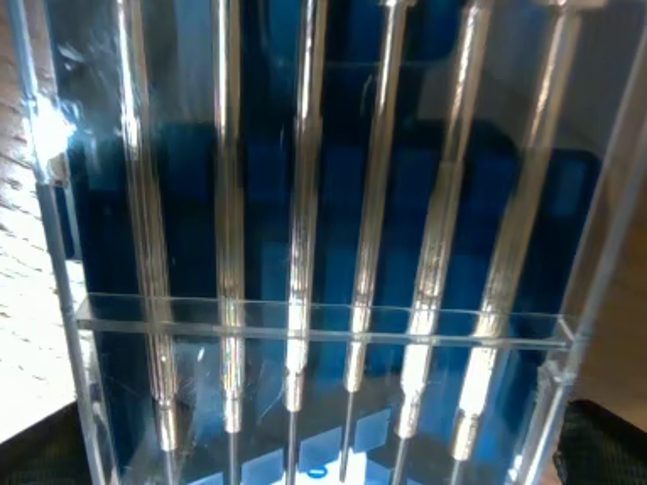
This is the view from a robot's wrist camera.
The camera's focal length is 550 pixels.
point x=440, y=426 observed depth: 3.5 inches
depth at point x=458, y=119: 2.7 inches
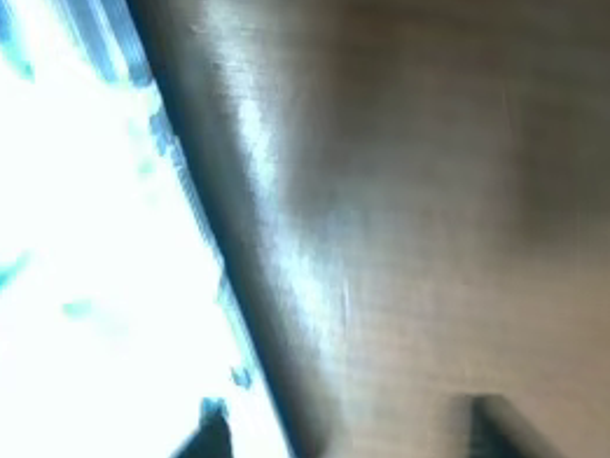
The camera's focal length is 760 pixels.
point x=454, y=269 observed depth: 4.8 inches
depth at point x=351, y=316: 4.9 inches
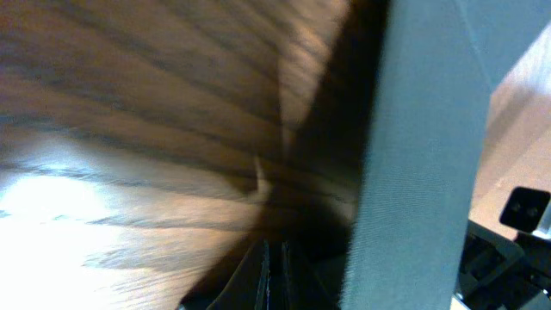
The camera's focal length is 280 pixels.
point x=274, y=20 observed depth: 2.8 inches
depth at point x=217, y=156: 3.4 inches
